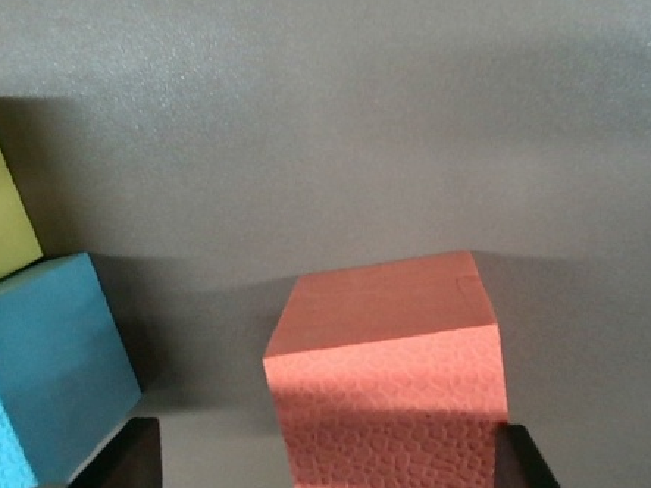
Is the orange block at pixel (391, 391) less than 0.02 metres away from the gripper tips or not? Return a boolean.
false
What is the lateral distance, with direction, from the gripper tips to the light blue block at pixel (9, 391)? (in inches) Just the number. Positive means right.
-3.4
